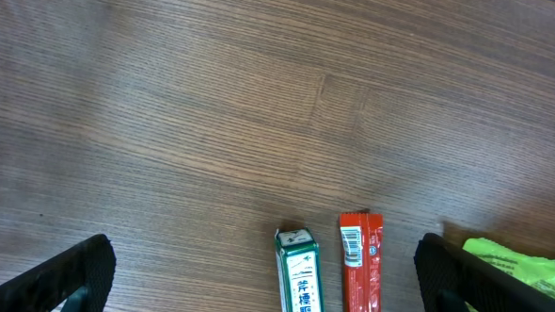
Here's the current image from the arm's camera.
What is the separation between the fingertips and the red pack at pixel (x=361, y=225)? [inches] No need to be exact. 7 in.
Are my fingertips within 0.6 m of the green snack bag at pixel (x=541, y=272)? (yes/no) Yes.
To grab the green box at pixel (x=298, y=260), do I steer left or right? Right.
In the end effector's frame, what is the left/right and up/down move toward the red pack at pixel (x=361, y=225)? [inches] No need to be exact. Right 3 in / down 4 in.
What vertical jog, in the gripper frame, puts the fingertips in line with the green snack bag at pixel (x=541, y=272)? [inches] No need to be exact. Down 6 in.
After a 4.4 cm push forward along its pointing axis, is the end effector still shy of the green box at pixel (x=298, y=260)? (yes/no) Yes.
